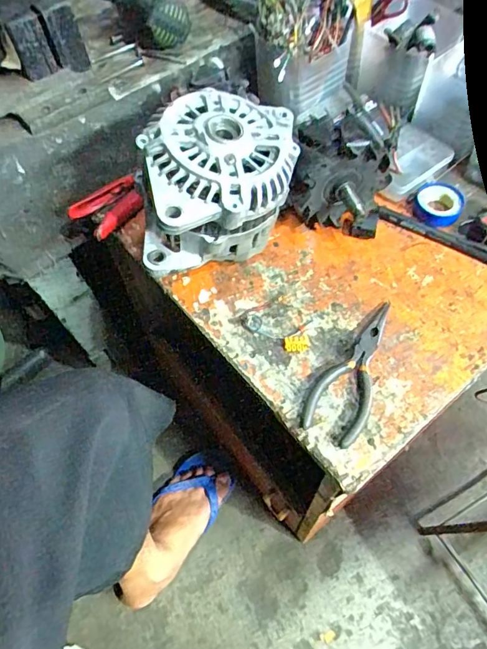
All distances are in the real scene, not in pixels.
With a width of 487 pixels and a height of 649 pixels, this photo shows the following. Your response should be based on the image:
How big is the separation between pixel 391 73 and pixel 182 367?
55.5 centimetres

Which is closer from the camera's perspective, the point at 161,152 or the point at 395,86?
the point at 161,152

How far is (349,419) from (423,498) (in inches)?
21.41

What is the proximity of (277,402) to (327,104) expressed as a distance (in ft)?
1.379

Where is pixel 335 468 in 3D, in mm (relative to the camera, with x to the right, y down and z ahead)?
(77, 120, 400)

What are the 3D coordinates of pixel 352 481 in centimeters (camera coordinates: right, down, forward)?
(9.0, 13.0, 39.6)

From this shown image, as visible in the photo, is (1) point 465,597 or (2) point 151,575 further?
(1) point 465,597

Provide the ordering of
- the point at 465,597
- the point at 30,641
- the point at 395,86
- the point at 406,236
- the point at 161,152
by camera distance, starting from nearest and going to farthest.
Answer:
the point at 30,641, the point at 161,152, the point at 406,236, the point at 395,86, the point at 465,597

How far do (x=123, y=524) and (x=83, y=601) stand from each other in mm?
389

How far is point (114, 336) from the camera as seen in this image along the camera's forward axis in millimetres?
795

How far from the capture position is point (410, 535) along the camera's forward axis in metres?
0.823

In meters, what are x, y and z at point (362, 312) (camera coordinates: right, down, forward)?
(0.119, -0.012, 0.477)

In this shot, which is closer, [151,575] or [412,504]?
[151,575]

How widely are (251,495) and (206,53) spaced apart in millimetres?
695

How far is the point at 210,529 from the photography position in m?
0.830

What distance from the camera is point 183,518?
78.3 centimetres

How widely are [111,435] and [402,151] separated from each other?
442 millimetres

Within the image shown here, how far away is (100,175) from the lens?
0.575 m

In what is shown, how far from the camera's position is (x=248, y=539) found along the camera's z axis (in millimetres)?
826

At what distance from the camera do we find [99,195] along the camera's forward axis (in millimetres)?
552

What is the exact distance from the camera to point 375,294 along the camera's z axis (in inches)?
19.10

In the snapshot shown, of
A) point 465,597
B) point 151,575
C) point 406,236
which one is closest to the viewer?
point 406,236

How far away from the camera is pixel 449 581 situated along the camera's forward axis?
0.788m
